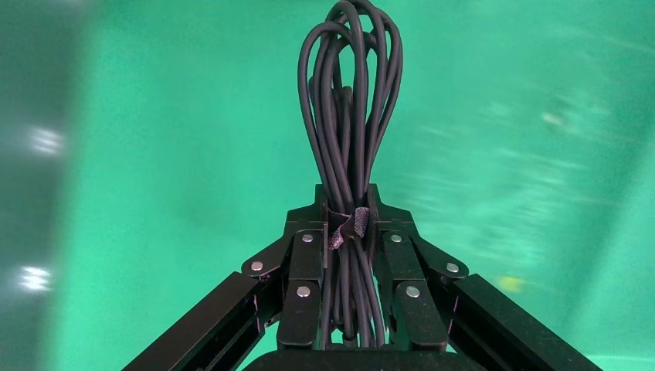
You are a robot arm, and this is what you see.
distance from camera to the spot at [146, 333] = 0.251 m
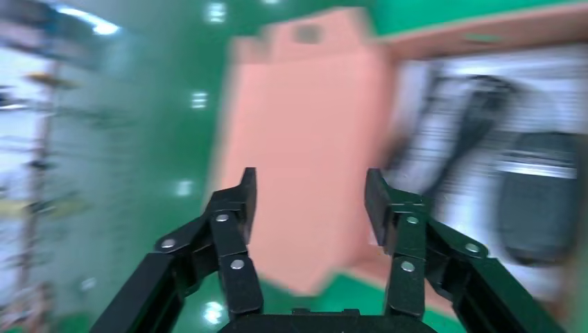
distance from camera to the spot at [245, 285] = 0.086 m
